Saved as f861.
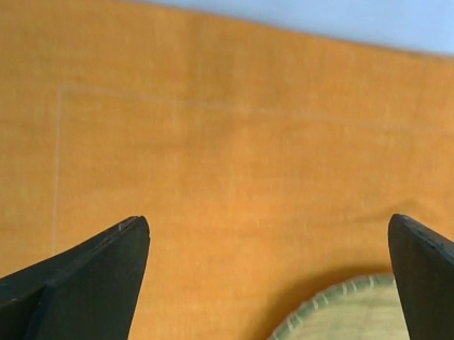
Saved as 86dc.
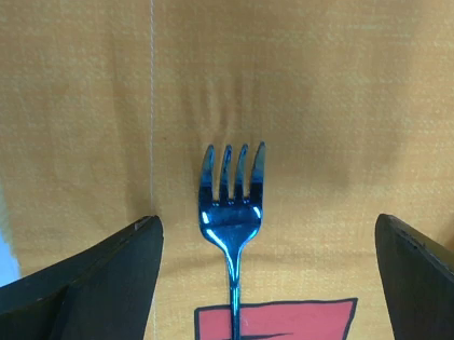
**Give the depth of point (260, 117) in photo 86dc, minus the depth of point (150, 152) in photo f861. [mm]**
-105 mm

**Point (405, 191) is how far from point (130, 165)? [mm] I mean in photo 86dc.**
105 mm

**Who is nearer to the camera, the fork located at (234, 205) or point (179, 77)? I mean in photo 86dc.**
point (179, 77)

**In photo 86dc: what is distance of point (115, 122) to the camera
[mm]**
135 mm

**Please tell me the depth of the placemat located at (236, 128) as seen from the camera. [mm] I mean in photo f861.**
252 mm

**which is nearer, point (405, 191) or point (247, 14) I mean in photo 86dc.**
point (247, 14)

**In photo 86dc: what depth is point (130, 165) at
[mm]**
144 mm

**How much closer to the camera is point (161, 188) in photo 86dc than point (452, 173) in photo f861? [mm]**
148 mm

